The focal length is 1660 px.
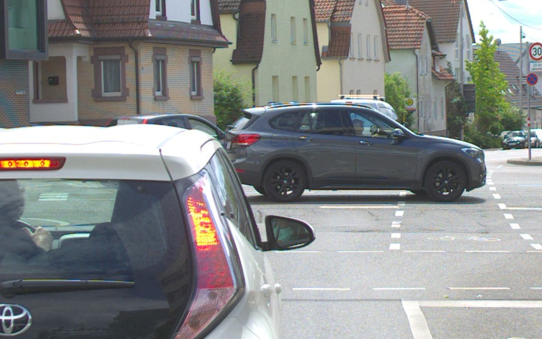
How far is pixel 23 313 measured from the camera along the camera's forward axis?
4.91 m

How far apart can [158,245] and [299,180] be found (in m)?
21.8

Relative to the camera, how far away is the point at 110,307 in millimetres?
4821

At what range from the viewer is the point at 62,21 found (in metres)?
54.6

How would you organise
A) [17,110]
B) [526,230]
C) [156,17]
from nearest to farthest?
[526,230], [17,110], [156,17]

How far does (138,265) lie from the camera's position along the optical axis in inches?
196

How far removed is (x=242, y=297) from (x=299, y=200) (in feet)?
72.1

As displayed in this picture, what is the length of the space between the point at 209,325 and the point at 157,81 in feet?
189

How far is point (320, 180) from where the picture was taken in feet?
88.0

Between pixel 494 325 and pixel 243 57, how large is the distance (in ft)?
208

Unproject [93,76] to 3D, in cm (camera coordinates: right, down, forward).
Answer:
(-669, -350, 6289)

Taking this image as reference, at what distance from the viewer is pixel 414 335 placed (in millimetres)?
11616

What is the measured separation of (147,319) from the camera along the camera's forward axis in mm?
4878

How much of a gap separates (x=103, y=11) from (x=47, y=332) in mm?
58451

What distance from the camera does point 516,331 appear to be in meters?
11.8

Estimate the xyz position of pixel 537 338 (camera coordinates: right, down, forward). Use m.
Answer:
(1.85, 1.16, 11.45)

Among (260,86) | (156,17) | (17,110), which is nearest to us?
(17,110)

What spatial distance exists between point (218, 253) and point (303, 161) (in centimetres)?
2173

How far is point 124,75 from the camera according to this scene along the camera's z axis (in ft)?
207

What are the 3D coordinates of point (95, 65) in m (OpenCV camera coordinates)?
(-6.64, -3.90, 62.89)

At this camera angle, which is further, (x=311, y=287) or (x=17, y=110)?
(x=17, y=110)

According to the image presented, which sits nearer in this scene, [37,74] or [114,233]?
[114,233]

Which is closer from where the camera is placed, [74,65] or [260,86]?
[74,65]
